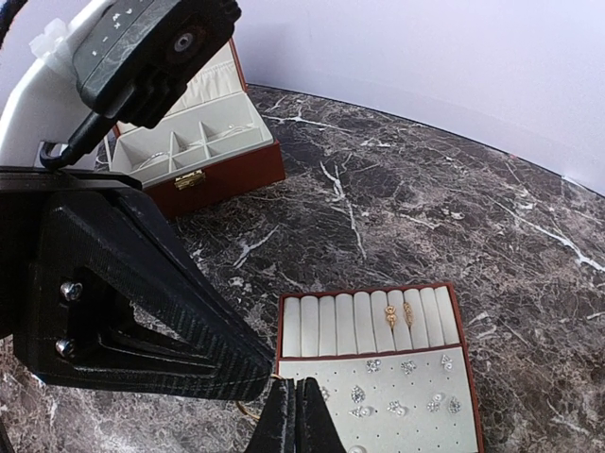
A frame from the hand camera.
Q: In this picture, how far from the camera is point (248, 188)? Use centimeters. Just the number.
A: 41.1
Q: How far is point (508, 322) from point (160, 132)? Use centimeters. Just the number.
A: 53.2
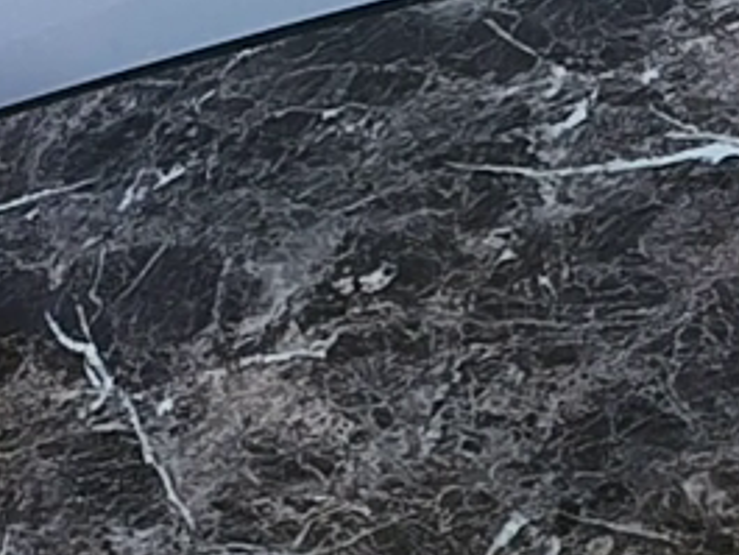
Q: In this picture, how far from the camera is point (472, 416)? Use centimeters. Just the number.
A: 34.3
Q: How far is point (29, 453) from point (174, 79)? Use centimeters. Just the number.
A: 23.8
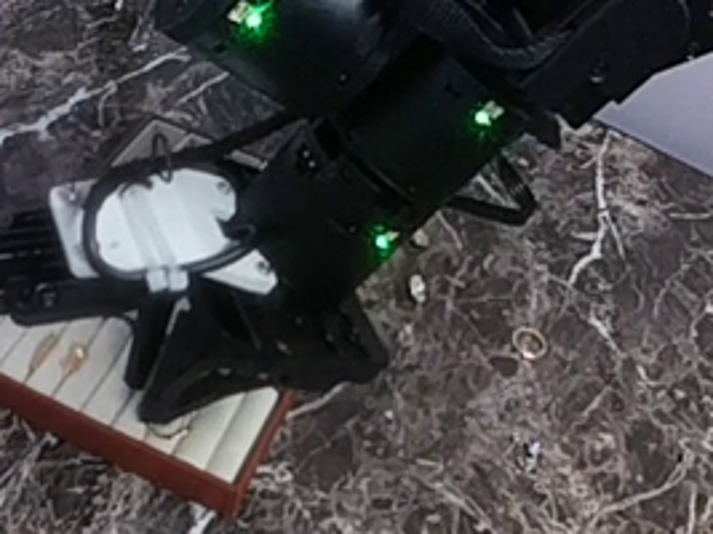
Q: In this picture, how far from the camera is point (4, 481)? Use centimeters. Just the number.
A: 37.1
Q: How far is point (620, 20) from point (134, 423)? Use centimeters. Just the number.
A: 25.9
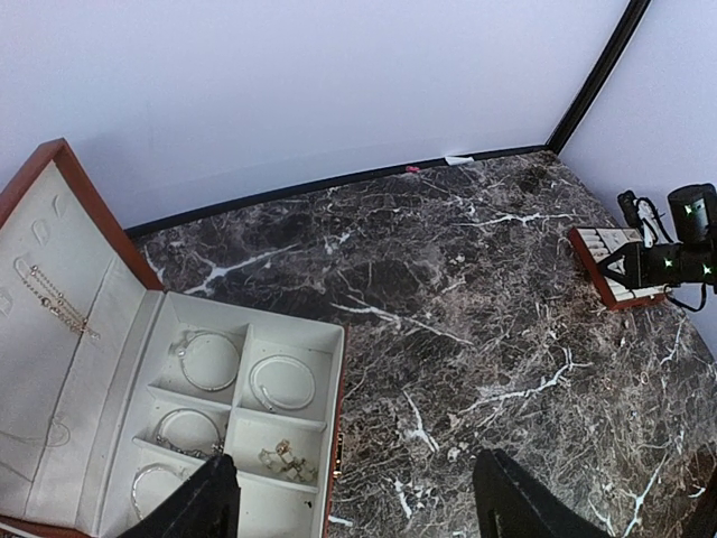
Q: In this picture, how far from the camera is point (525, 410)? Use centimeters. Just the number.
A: 38.9
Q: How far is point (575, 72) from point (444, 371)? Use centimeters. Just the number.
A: 67.0
